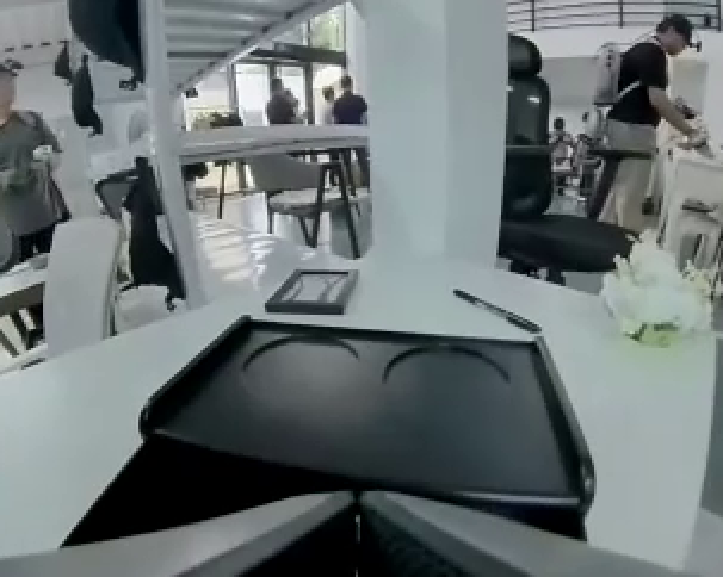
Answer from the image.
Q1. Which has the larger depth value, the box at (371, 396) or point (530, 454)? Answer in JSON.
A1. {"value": "box at (371, 396)"}

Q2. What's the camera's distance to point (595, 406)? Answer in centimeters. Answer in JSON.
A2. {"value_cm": 27.4}

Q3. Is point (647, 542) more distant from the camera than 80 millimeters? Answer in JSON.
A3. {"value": true}

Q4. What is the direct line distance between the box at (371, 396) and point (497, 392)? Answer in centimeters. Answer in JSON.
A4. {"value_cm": 7.7}

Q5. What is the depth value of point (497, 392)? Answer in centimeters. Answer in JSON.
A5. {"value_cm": 20.3}

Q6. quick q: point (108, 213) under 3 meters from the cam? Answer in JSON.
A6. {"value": true}

